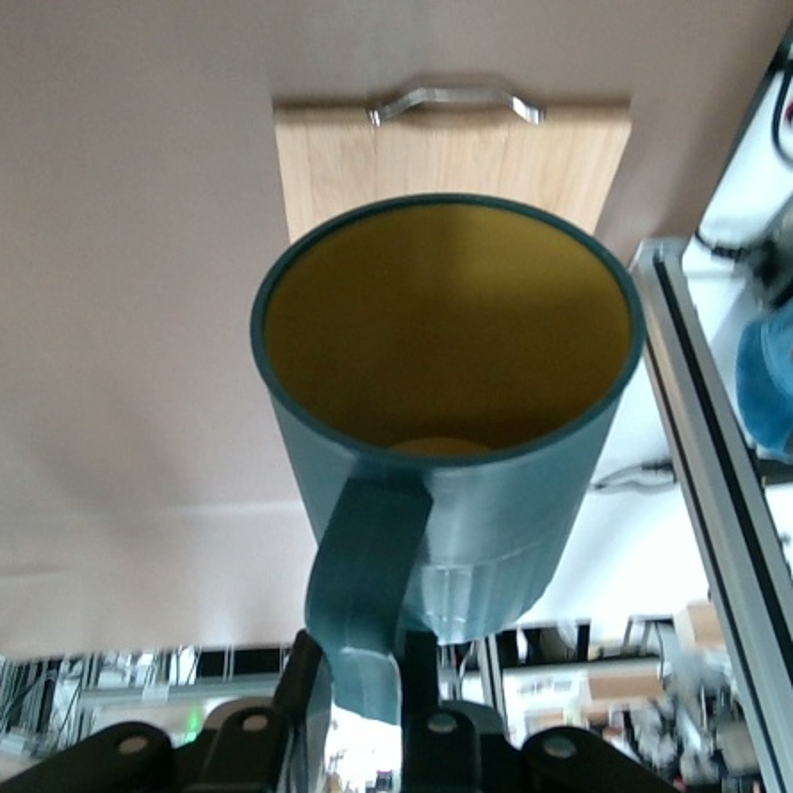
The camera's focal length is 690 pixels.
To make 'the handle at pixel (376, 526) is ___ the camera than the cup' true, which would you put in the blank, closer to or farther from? Closer to
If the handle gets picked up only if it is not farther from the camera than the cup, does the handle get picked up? Yes
